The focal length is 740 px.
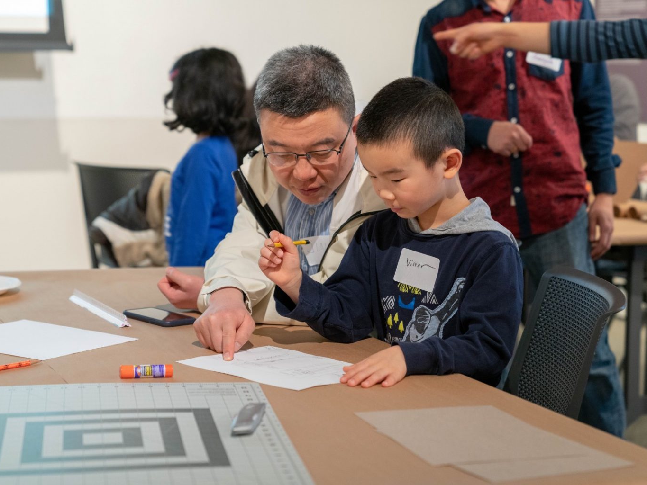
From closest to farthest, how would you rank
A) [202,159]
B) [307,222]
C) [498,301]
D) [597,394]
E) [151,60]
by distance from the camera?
[498,301] < [307,222] < [597,394] < [202,159] < [151,60]

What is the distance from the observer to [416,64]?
7.32 feet

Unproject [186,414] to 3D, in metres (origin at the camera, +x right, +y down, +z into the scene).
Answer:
(-0.18, 0.23, 0.97)

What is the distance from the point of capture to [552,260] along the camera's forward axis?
6.88 ft

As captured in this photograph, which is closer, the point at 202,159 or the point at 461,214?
the point at 461,214

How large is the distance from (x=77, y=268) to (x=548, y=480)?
3361 millimetres

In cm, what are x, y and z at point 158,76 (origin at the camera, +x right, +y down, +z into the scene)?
(-84, -85, 377)

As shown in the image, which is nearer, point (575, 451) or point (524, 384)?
point (575, 451)

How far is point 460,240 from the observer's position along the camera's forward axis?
4.32 ft

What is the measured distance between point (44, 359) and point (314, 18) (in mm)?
3173

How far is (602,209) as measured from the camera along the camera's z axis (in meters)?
2.24

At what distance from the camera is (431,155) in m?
1.29

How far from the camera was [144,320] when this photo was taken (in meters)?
1.51

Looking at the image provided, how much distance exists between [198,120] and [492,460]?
2099 millimetres

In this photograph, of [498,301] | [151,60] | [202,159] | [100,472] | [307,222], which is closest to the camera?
[100,472]

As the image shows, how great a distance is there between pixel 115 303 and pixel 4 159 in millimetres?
2234

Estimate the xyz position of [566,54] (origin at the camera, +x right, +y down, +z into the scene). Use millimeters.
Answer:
(612, -475, 1869)

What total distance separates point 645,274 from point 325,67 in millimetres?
2729

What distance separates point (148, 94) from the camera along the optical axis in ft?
12.4

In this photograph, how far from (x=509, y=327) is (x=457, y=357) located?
11 cm

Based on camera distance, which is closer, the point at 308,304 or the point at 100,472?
the point at 100,472

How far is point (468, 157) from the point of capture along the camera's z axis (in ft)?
7.17

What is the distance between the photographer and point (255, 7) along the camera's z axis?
391 cm
